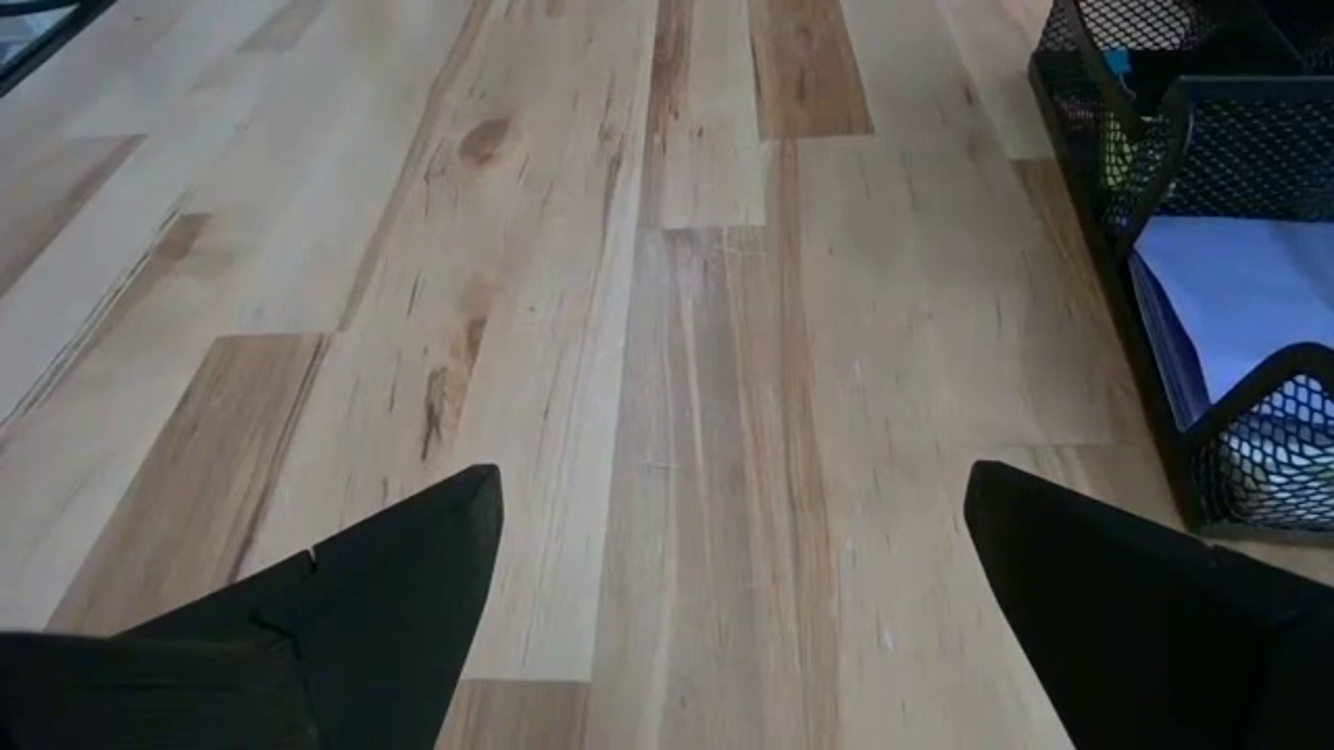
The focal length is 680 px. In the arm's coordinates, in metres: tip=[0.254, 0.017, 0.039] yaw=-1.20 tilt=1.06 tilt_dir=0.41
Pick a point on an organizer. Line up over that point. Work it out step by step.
Organizer: pixel (1197, 159)
Spot straight below the gripper: (745, 615)
Error right in the image ≈ 0.129 m
Error up in the image ≈ 0.106 m
Image right, in the arm's axes = (cos(yaw), sin(yaw)) = (cos(-1.20), sin(-1.20)) = (0.362, -0.932)
Image up, in the arm's axes = (-sin(yaw), cos(yaw)) = (0.932, 0.362)
Move = error right × image right + error up × image up = 0.129 × (0.362, -0.932) + 0.106 × (0.932, 0.362) = (0.145, -0.082) m
Goal = tip + move = (0.254, 0.017) + (0.145, -0.082) = (0.399, -0.065) m
Length of the move = √(0.145² + (-0.082)²) = 0.167 m
Lined up already (within 0.02 m)? 0.167 ≥ 0.02, so no
